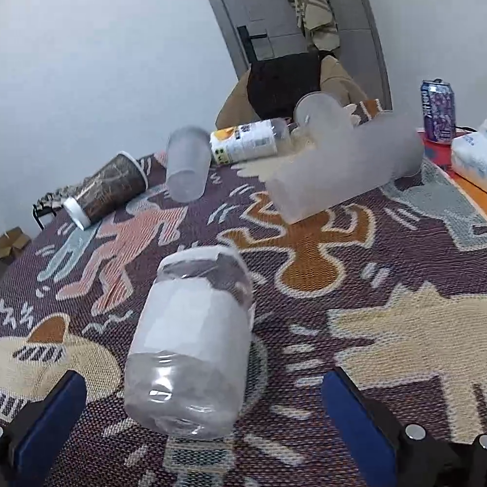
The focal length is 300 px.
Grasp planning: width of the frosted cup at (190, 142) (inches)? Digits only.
2.6
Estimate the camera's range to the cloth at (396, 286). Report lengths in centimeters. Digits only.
19.3
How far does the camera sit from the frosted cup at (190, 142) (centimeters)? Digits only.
45.2
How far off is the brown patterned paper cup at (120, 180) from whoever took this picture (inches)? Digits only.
18.4
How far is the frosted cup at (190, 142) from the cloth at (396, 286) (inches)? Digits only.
15.2
